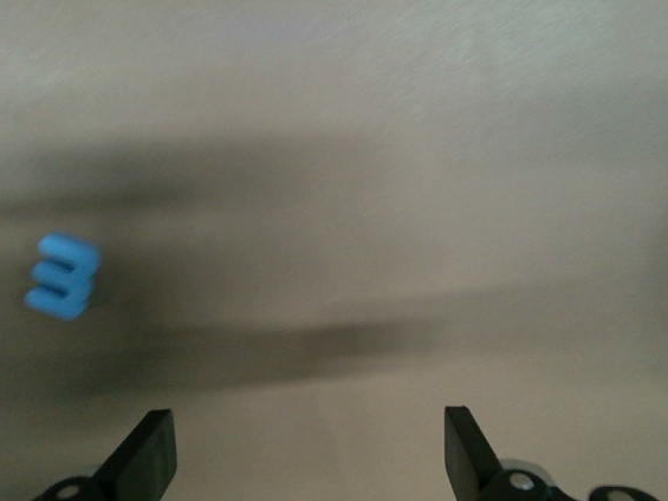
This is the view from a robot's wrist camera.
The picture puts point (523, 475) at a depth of 10.4 cm.
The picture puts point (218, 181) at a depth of 20.2 cm.
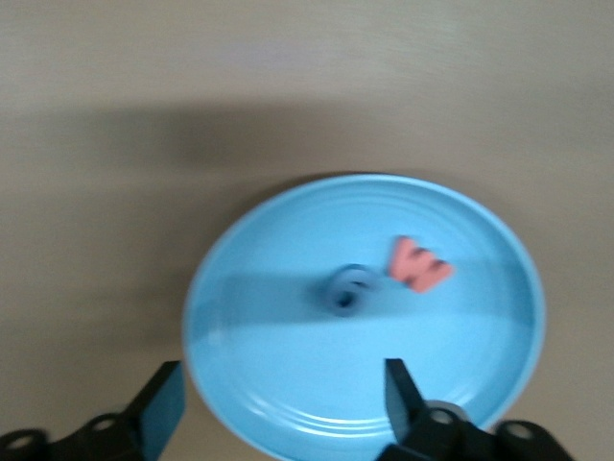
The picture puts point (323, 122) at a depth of 18.8 cm.
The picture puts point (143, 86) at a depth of 18.1 cm.
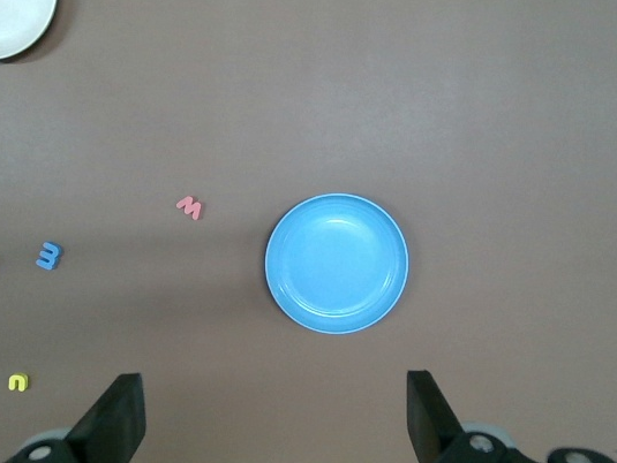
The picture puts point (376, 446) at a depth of 68.2 cm.
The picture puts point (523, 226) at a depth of 63.6 cm.
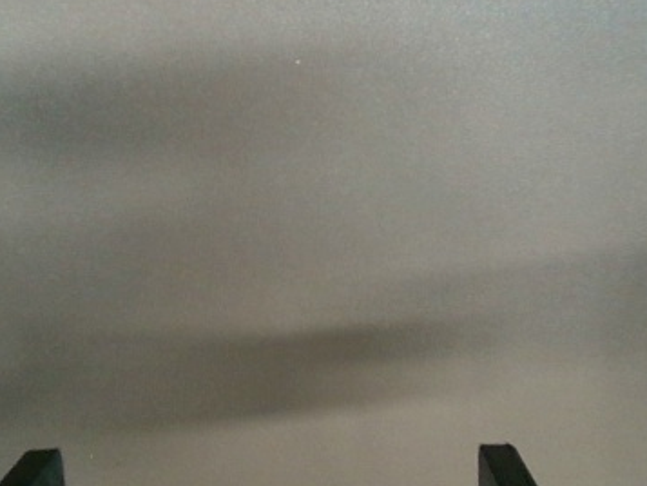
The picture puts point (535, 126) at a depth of 20.8 cm.
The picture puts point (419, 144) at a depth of 20.9 cm.
